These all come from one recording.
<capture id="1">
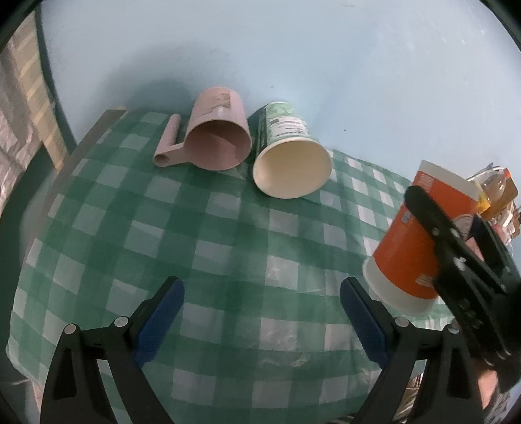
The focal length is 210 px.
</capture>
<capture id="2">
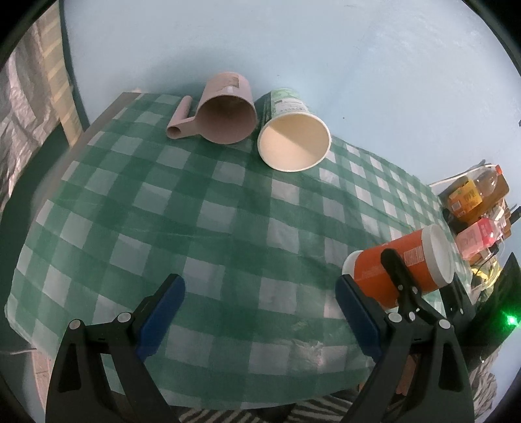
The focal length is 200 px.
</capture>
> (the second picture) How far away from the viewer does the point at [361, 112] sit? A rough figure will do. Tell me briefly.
Around 29 centimetres.
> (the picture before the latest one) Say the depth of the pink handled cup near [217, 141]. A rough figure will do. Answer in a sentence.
The pink handled cup near [217, 141] sits about 24 centimetres away.
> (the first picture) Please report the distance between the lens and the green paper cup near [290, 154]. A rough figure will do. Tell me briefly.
Roughly 22 centimetres.
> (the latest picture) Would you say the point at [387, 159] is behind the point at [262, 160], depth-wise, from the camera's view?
Yes.
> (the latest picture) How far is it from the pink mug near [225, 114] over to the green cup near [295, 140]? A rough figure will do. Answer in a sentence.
That's roughly 10 centimetres.
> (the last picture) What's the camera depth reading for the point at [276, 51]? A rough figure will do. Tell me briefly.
Roughly 22 centimetres.
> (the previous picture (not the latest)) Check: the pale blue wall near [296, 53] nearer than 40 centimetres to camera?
Yes.
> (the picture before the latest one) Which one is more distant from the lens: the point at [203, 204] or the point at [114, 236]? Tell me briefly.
Farther: the point at [203, 204]
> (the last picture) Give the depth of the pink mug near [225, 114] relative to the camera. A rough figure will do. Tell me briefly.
Depth: 24 centimetres.
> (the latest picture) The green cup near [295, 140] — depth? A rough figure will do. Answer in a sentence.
I'd say 24 centimetres.
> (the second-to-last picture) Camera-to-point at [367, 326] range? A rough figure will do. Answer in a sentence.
Its depth is about 7 centimetres.
